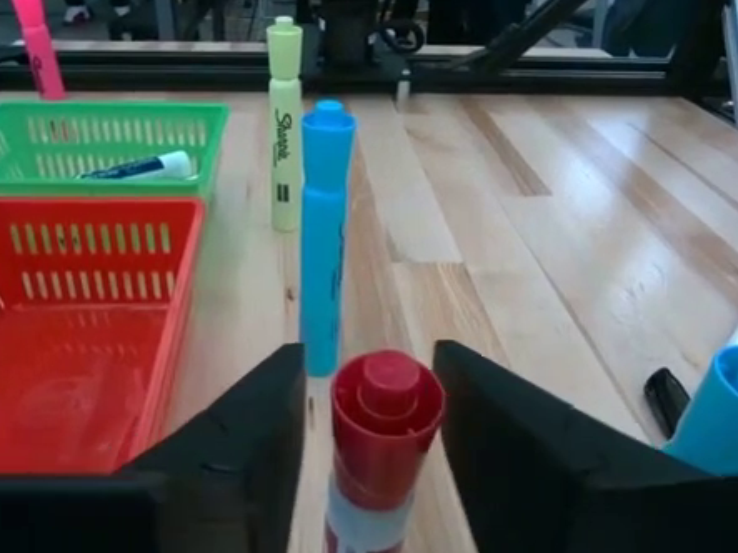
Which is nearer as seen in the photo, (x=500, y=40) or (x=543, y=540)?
(x=543, y=540)

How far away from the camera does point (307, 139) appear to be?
18.1 cm

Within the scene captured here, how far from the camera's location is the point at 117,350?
0.240m

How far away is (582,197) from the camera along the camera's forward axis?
15.77 inches

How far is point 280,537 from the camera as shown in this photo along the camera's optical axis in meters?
0.080

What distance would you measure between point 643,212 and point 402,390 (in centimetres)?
36.2

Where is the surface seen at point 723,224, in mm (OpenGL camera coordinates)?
(239, 36, -383)

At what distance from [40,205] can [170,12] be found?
1.668 meters

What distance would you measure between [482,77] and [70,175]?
40.7 cm

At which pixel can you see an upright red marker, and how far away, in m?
[383,428], 0.084 m

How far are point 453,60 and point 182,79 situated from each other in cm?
28.6

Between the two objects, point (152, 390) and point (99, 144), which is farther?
point (99, 144)

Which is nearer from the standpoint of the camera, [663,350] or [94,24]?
[663,350]

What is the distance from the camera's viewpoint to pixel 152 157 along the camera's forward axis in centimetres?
32.6

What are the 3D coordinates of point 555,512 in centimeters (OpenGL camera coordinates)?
(2.1, -2.7, -6.4)

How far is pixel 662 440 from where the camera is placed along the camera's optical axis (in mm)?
231

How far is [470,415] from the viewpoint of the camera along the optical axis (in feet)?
0.289

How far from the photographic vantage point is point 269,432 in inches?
2.68
